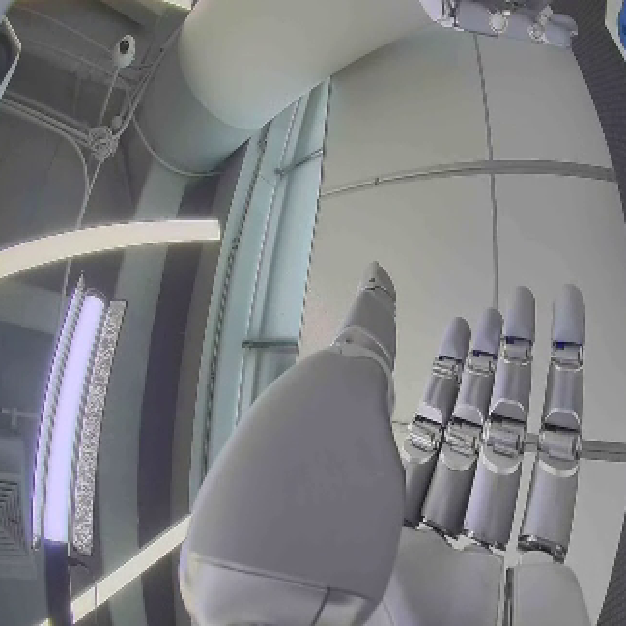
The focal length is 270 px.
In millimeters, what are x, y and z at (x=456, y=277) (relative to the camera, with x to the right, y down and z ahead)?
(535, -125, 896)

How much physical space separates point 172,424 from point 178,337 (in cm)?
50.2

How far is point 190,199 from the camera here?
6.372ft

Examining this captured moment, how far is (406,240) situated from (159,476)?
6.425ft

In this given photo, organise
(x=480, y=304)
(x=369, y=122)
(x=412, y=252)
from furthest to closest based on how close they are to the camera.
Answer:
1. (x=369, y=122)
2. (x=412, y=252)
3. (x=480, y=304)

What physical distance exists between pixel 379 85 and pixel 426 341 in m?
1.25

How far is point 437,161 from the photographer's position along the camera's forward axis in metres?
1.04

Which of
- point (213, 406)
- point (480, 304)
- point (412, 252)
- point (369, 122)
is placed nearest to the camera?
point (480, 304)

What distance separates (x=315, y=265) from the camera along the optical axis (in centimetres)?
131.1

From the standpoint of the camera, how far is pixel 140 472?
1524mm

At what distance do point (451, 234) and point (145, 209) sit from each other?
6.256 feet

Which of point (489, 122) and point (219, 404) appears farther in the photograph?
point (219, 404)

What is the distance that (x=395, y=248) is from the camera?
1081mm

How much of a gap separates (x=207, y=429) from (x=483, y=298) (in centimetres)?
174.6

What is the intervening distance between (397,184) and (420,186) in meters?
0.11

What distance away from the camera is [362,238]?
119.2 centimetres

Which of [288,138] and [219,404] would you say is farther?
[288,138]

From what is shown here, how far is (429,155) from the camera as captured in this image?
1.07 metres

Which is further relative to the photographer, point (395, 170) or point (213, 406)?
point (213, 406)

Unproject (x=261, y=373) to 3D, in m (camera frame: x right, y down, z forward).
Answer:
(-0.391, 0.357, 1.959)

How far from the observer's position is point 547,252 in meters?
0.70

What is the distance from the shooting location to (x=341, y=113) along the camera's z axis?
1.47m

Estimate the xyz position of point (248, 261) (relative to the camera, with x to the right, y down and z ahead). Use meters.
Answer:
(-0.514, -0.330, 2.093)
